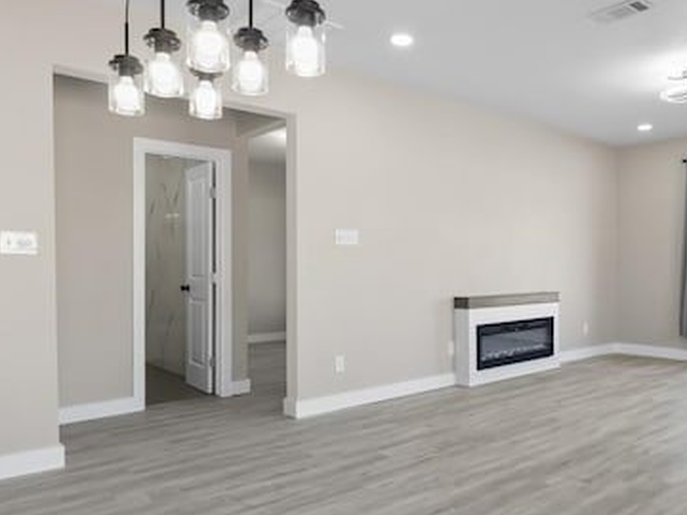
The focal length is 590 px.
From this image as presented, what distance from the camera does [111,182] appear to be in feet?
17.0

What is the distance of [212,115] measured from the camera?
8.41ft

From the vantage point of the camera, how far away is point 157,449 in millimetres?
4101

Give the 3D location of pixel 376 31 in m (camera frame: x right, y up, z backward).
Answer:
(0.25, 1.58, -4.05)

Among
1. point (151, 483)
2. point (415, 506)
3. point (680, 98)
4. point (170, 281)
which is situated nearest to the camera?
point (415, 506)

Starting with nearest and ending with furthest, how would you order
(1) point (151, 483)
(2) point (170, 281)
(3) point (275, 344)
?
(1) point (151, 483)
(2) point (170, 281)
(3) point (275, 344)

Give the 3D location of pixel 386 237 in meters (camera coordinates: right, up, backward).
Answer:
(0.41, 0.18, -5.26)

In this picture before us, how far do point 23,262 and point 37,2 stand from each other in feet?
4.97

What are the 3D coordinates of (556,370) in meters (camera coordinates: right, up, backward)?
(2.38, -1.27, -6.30)

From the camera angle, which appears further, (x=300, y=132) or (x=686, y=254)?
(x=686, y=254)

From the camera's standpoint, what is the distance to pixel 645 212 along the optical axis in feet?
23.8

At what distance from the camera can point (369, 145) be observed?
5.15 meters

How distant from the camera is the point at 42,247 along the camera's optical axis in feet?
12.4

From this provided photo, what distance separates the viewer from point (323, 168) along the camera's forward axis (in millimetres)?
4890

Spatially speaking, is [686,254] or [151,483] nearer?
[151,483]

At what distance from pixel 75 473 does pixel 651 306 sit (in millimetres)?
6542

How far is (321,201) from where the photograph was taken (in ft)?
16.0

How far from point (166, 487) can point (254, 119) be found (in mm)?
3281

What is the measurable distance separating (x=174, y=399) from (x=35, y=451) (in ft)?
6.09

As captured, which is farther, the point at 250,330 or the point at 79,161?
the point at 250,330

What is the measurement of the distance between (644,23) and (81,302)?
15.4ft

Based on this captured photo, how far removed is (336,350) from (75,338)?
202 cm

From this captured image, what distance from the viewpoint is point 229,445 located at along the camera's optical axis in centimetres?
410
